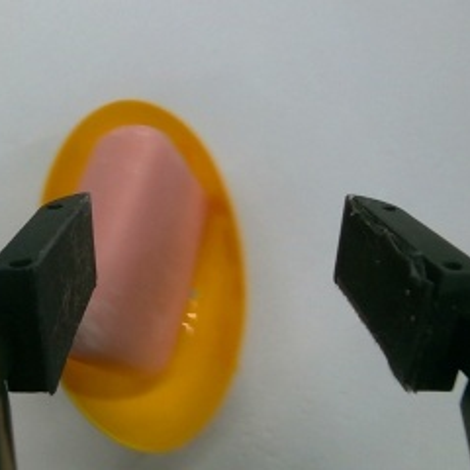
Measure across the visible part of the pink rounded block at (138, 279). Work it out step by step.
Actual span ≈ 8.2 cm
Opposite edges: (134, 364), (146, 125)
Span in pixels = sqrt((146 - 134)^2 + (364 - 125)^2) = 239 px
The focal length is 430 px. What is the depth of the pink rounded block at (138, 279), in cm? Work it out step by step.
Depth = focal length * actual span / span in pixels = 430 * 8.2 / 239 = 14.8 cm
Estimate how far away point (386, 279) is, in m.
0.087
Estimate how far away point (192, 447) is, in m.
0.173
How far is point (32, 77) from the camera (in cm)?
24.2
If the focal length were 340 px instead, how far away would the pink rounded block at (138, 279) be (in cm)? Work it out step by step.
Depth = focal length * actual span / span in pixels = 340 * 8.2 / 239 = 11.7 cm
